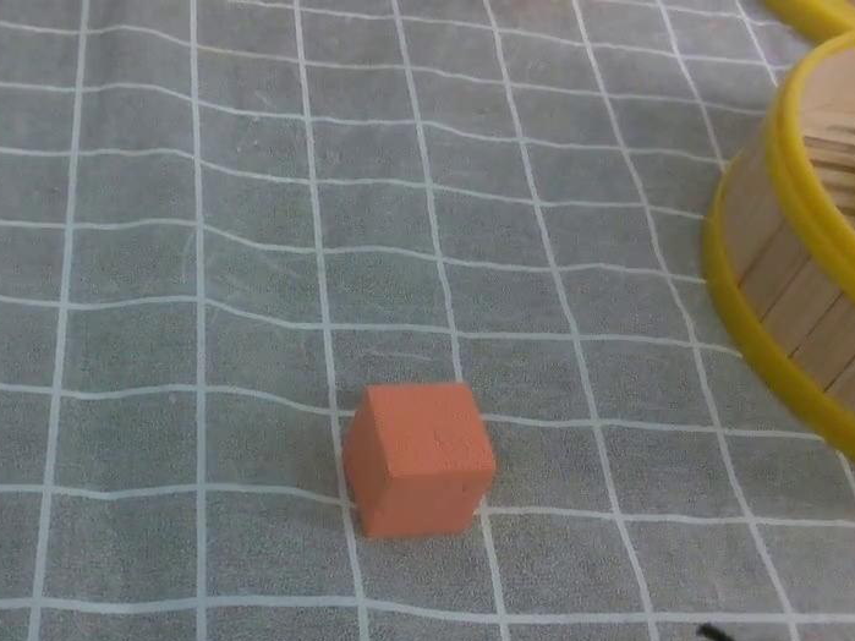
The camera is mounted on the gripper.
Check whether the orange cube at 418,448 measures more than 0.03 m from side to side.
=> Yes.
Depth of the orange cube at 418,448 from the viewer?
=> 33.3 cm.
